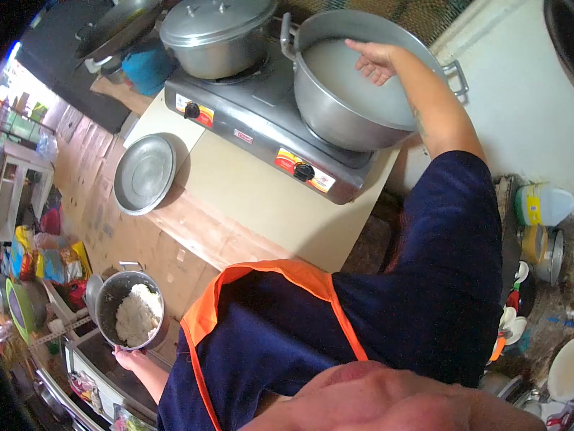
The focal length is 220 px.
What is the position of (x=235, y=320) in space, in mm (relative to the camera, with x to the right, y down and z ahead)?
(-68, 131, 252)

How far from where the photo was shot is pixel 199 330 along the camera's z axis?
0.829 feet

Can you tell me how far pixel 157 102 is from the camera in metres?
0.620

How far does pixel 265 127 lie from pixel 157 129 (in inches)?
16.04

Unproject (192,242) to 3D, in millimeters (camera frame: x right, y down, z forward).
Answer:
(-288, 80, 623)

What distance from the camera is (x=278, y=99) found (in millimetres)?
536

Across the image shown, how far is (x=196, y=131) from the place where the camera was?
0.640 metres

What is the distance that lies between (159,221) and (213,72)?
0.476 m

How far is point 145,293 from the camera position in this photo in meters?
0.641

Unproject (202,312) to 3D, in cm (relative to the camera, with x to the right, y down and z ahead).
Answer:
(-12.2, 13.4, 27.5)

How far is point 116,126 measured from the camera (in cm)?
115.0

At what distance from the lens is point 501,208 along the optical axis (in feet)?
1.561

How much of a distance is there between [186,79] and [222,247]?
0.535 meters

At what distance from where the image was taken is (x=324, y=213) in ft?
2.061

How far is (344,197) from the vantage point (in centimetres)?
59.2

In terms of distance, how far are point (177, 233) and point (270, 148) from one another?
38.0cm
